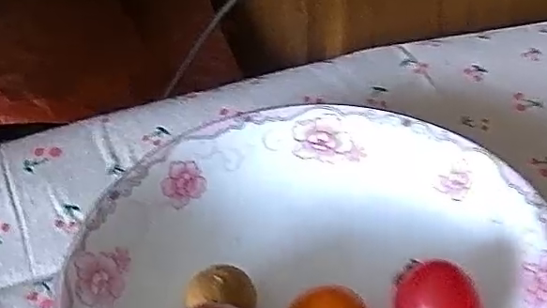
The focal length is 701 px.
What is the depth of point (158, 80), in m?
0.392
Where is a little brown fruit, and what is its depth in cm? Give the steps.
Position in the image: (221, 287)
Edges: (188, 285), (255, 289)
Apparent size = sqrt((255 - 188)^2 + (289 - 285)^2) = 67 px
Real size ≈ 2.4 cm
Depth = focal length * real size / apparent size = 701 * 2.4 / 67 = 25.1 cm
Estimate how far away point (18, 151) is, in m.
0.317
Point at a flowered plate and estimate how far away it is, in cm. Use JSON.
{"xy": [545, 243], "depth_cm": 24.4}
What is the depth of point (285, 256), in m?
0.276
